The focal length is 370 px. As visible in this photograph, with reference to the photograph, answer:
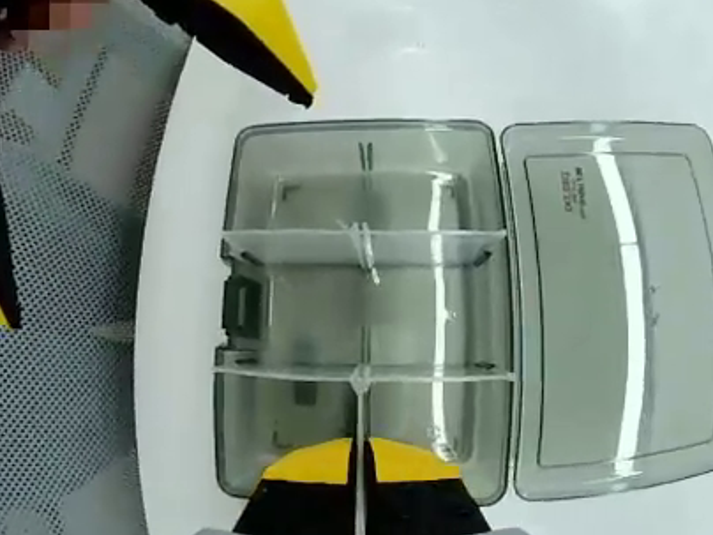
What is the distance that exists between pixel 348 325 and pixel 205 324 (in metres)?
0.079

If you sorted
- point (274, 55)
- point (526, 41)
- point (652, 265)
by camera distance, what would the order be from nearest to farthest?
point (274, 55), point (652, 265), point (526, 41)

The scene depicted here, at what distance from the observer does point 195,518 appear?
0.166 meters

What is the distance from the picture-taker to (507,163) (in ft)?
0.498

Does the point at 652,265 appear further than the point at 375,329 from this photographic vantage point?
No

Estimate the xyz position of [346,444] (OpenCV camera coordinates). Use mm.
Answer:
(-3, 52, 100)

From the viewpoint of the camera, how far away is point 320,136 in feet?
0.539

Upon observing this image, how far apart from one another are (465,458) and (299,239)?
133 mm

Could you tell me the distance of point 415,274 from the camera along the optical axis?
18.6 centimetres

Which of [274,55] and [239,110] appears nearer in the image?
[274,55]

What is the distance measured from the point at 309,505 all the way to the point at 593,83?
0.295m

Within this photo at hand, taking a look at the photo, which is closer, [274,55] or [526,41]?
[274,55]

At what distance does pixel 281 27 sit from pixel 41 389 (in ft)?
0.752

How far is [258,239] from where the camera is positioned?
14.5 cm

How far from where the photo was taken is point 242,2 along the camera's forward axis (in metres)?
0.081

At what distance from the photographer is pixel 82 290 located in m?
0.189

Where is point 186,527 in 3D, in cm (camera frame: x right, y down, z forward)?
(-10.1, 15.4, 16.4)

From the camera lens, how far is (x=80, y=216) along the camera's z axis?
0.616 ft

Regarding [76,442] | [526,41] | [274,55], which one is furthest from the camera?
[526,41]

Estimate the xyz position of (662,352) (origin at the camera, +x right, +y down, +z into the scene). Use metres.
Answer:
(0.135, 0.036, 0.119)

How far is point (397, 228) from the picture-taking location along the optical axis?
19.2 centimetres

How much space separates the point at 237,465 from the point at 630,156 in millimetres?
226

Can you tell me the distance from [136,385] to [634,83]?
41.1 cm
